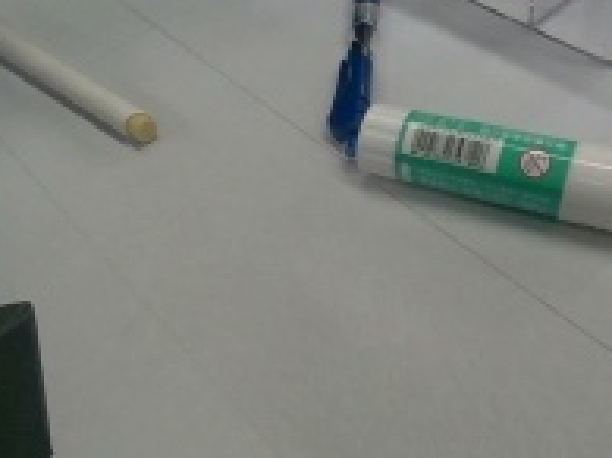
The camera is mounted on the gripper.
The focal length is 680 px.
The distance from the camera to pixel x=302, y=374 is 20.8 cm.
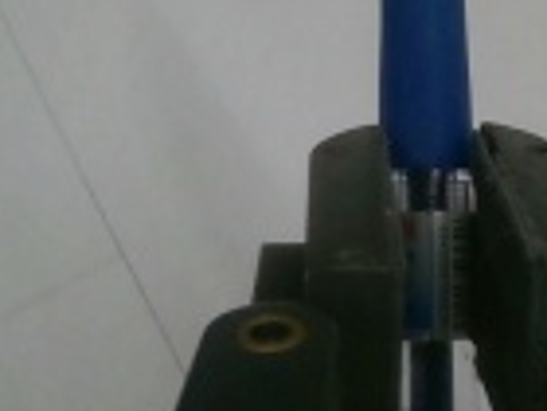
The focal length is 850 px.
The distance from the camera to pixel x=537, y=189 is 8.7 cm.
